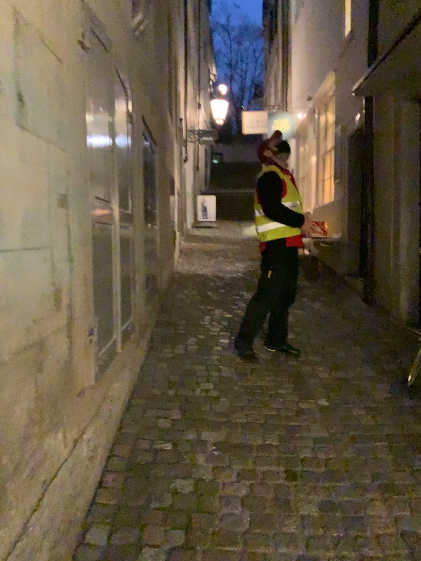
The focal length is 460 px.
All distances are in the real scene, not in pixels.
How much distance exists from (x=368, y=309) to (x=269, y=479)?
3.20 meters

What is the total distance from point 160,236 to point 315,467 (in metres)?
2.82

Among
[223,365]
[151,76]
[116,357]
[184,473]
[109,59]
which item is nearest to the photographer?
[184,473]

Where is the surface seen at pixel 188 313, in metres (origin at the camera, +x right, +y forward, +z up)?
(-0.21, 4.70, -0.39)

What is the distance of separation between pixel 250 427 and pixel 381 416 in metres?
0.77

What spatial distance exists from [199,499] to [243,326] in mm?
1816

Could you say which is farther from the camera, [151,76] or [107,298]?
[151,76]

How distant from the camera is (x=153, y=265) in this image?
435 cm

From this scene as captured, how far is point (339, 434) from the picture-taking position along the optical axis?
8.12 ft

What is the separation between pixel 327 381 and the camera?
3160 millimetres

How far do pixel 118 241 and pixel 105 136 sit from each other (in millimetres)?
549

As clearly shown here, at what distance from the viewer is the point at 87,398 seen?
189 centimetres

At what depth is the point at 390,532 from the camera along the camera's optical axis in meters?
1.77

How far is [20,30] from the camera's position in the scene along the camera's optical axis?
1228 millimetres

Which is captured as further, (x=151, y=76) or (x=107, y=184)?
(x=151, y=76)

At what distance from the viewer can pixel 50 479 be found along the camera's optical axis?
1415 millimetres

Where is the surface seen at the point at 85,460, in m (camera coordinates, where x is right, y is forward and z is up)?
(-0.47, 1.78, -0.71)

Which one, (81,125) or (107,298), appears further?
(107,298)

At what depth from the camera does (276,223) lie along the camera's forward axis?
345 cm

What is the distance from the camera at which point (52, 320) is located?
1481 millimetres

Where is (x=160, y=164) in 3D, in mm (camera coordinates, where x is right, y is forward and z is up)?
(-472, 4434, 1050)

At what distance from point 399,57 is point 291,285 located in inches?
89.7

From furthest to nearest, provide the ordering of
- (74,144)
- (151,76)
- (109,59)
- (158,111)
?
(158,111) → (151,76) → (109,59) → (74,144)
